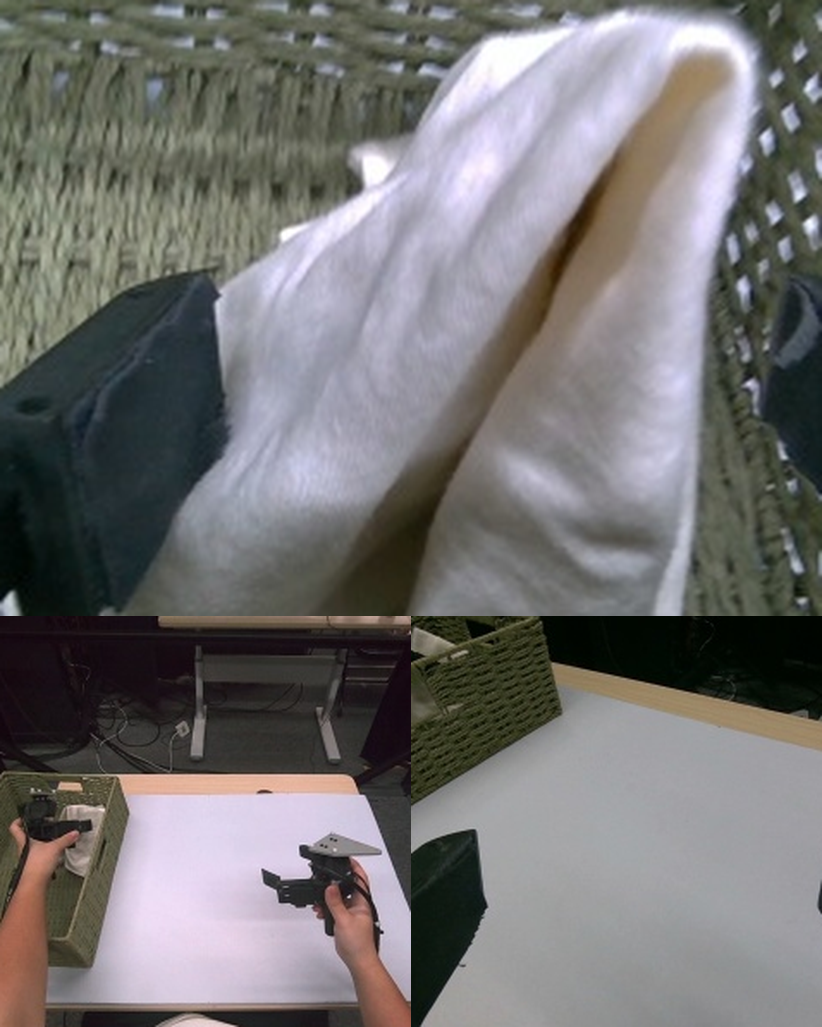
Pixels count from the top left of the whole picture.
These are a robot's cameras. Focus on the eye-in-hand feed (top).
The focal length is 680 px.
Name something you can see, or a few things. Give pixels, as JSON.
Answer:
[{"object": "white cloth", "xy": [489, 345]}]

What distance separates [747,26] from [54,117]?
177mm

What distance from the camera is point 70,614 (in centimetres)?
6.7

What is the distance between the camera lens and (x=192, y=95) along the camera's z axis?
0.603ft

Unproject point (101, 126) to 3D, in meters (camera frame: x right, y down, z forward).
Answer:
(-0.079, -0.046, 0.176)

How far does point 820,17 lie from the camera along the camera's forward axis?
13.9 centimetres

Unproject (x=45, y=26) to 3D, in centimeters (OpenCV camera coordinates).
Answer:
(-9.1, -7.1, 17.3)

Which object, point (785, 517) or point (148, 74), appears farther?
point (148, 74)

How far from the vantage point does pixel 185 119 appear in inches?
7.12

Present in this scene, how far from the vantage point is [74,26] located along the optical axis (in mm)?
173

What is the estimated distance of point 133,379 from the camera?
7.3 cm

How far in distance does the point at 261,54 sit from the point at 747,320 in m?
0.144

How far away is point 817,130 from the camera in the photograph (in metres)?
0.141

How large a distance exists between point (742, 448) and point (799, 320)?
95 millimetres

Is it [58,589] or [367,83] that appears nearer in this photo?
[58,589]

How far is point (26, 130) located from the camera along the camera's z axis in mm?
174

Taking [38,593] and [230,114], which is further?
[230,114]

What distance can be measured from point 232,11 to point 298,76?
0.083 ft
